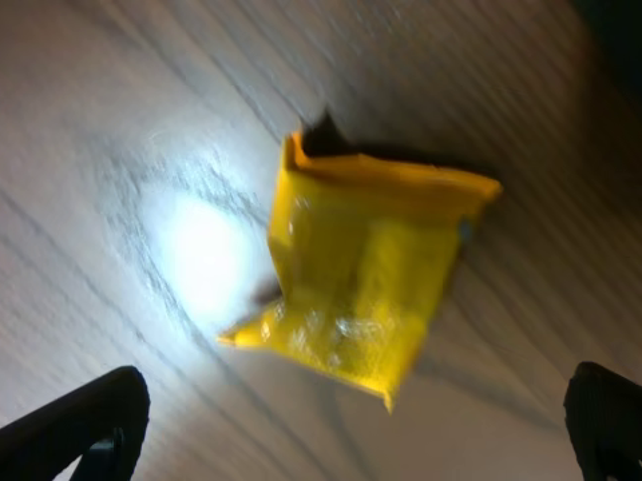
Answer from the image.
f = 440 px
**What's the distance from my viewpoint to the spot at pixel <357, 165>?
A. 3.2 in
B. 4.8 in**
B. 4.8 in

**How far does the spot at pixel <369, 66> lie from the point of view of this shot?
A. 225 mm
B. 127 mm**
B. 127 mm

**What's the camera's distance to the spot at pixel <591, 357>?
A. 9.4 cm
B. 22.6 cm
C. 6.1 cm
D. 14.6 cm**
D. 14.6 cm

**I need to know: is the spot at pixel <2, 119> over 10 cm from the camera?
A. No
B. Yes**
B. Yes

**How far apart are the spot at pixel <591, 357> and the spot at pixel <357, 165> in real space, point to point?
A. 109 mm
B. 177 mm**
A. 109 mm

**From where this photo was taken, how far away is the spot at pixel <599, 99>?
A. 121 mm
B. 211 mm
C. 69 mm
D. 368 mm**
A. 121 mm

